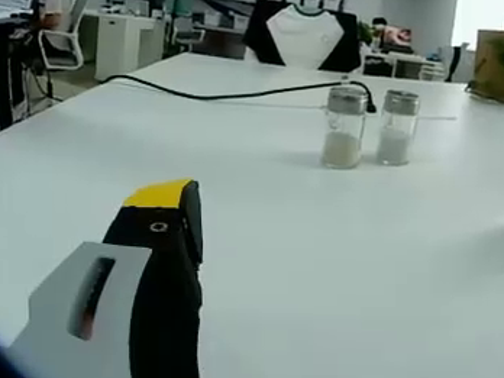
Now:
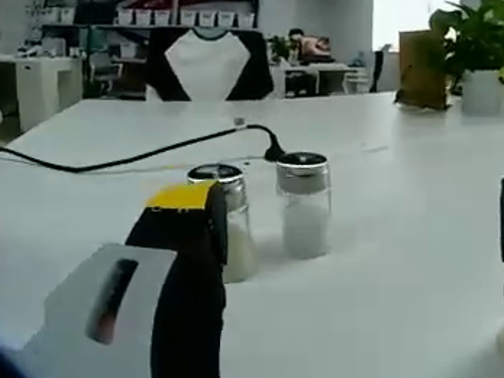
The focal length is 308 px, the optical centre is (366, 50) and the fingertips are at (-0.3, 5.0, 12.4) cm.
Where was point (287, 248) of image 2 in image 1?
[378, 157]
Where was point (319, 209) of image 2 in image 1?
[405, 134]
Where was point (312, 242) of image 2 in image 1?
[397, 153]
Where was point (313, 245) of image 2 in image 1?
[397, 156]
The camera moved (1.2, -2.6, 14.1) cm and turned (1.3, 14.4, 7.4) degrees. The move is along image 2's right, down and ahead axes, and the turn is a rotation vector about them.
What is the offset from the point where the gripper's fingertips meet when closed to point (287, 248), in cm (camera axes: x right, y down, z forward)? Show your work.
In image 1: (378, 157)
Lens distortion: too large to triangulate
Estimated depth ~ 22.1 cm
Right of the camera ~ -6.9 cm
Down from the camera ~ 17.3 cm
From the fingertips = (right, down, depth) - fingertips = (-6.9, 17.3, 22.1) - (-0.3, 5.0, 12.4) = (-6.6, 12.3, 9.7) cm
Between the fingers? no
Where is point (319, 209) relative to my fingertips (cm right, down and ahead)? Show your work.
In image 1: (405, 134)
Lens distortion: too large to triangulate
Estimated depth ~ 22.4 cm
Right of the camera ~ -3.8 cm
Down from the camera ~ 12.9 cm
From the fingertips = (right, down, depth) - fingertips = (-3.8, 12.9, 22.4) - (-0.3, 5.0, 12.4) = (-3.5, 7.9, 10.0) cm
Between the fingers? no
